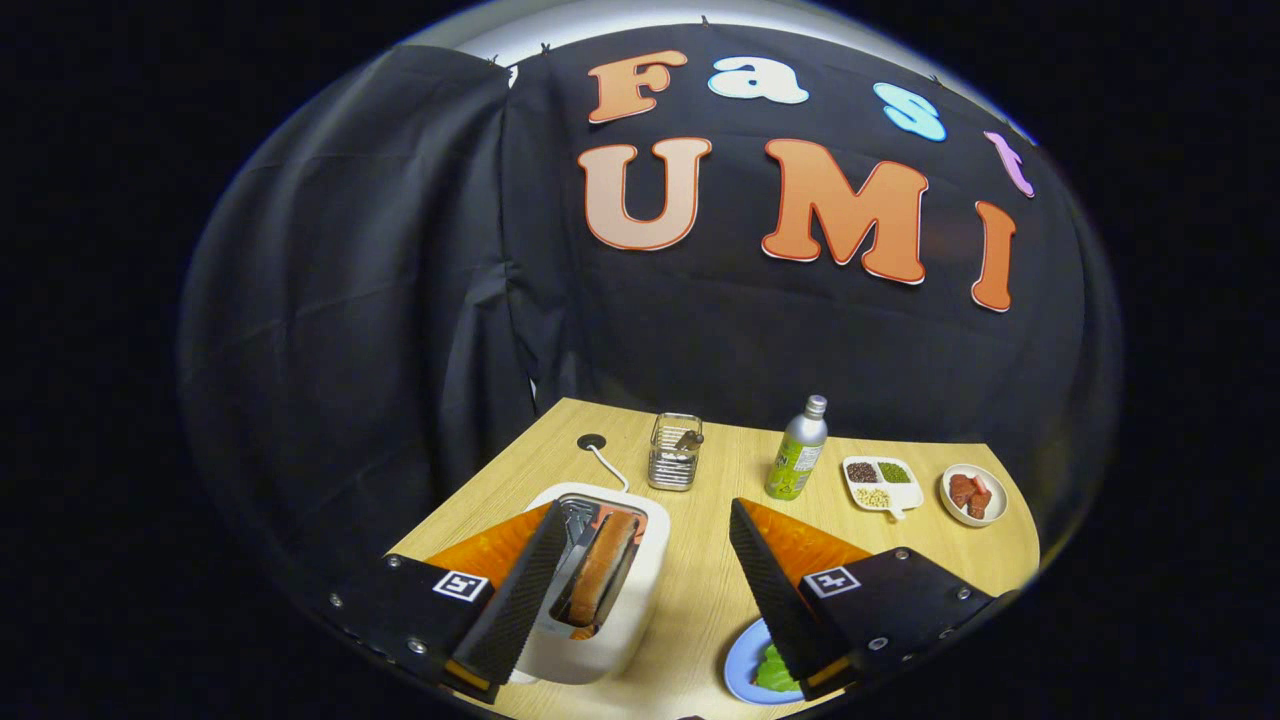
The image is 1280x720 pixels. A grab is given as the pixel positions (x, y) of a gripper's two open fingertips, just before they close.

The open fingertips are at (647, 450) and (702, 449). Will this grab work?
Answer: Yes

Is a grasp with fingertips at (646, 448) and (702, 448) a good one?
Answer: Yes

